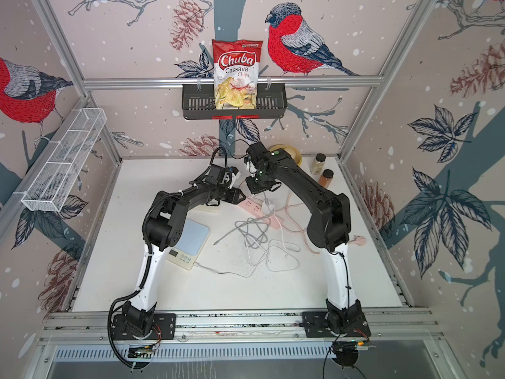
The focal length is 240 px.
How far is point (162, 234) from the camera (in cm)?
60.1
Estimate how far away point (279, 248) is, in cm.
90.8
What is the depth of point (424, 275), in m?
0.80
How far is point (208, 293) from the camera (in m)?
0.82
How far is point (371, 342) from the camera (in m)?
0.71
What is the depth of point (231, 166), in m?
0.99
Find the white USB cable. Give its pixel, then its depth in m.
(251, 275), 0.853 m
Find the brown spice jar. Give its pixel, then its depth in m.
(325, 179), 1.035 m
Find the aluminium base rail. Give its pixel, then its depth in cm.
(409, 324), 76.0 cm
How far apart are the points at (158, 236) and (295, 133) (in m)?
0.89
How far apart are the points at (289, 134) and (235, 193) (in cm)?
48.6
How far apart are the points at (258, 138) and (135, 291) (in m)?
0.89
